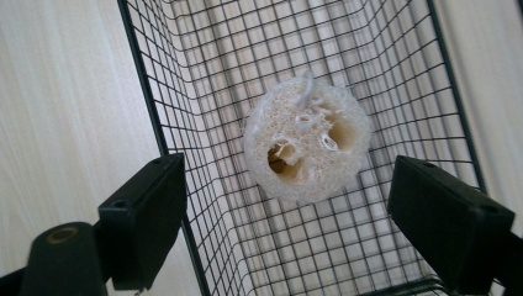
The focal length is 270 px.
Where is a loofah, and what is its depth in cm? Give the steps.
Position in the image: (306, 143)
Edges: (253, 178), (357, 102)
Apparent size = √((357 - 253)² + (178 - 102)²) = 129 px
Actual size ≈ 6.1 cm
Distance from the camera = focal length × actual size / apparent size = 270 × 6.1 / 129 = 12.8 cm
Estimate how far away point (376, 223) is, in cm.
20.8
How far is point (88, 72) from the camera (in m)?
0.22
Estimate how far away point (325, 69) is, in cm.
20.8
